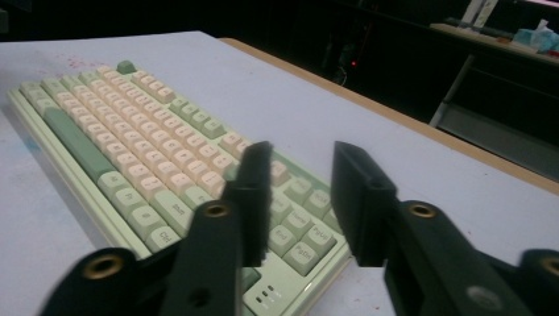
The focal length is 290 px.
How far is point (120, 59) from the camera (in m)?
0.468
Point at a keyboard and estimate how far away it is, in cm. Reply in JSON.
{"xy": [144, 153], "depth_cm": 24.3}
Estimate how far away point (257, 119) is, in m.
0.386
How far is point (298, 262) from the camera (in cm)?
18.1
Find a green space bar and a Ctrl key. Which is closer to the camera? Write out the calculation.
Green space bar: pixel (94, 162), depth ~ 22.6 cm
Ctrl key: pixel (157, 237), depth ~ 18.0 cm
Comparison: 18.0 < 22.6
Answer: Ctrl key
